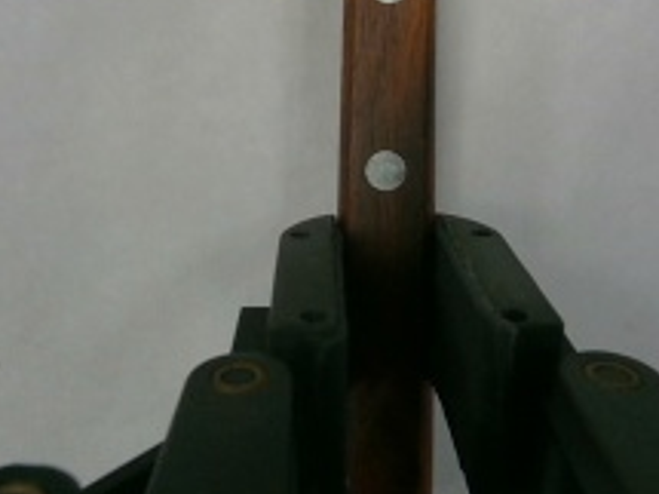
How far back from the lens is point x=501, y=118? In cm, please.
Answer:
Roughly 11.2 cm from the viewpoint.
How far back from the lens is point x=311, y=342? In cm, please.
Answer:
Roughly 7.0 cm from the viewpoint.
How far back from the lens is the brown wooden riveted handle at x=387, y=164? In cm, please.
Answer:
Roughly 9.0 cm from the viewpoint.
How far back from the lens is point x=295, y=262? In cm, please.
Answer:
Roughly 8.6 cm from the viewpoint.
How far back from the lens is point x=583, y=170? In cm, please.
Answer:
Roughly 11.2 cm from the viewpoint.
How far back from the lens is point x=84, y=293? In cm, please.
Answer:
Roughly 11.8 cm from the viewpoint.
